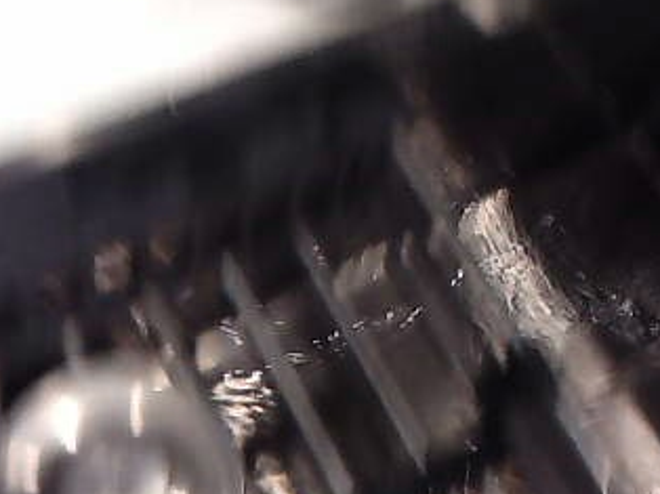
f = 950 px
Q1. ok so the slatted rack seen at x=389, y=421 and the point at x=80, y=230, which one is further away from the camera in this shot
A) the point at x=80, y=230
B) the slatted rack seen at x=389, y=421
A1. B)

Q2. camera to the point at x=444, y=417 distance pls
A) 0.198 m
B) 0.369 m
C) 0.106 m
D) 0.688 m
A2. B)

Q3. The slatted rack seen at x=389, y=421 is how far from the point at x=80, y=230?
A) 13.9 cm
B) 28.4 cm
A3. A)

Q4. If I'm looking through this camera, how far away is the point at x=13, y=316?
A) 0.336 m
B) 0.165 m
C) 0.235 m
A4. A)

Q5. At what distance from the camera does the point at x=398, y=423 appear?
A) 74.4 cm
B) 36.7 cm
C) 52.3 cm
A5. B)

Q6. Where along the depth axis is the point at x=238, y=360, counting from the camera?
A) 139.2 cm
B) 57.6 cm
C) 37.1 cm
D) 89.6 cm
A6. C)

